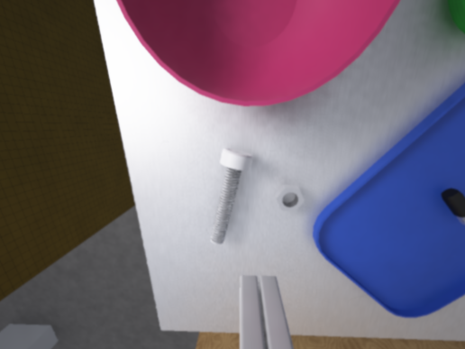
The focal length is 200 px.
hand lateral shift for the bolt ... left 2.0 cm
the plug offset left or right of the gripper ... right 21.1 cm
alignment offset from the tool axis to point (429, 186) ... right 18.8 cm / up 2.0 cm
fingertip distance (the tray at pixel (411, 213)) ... 21.8 cm
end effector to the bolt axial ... 11.0 cm
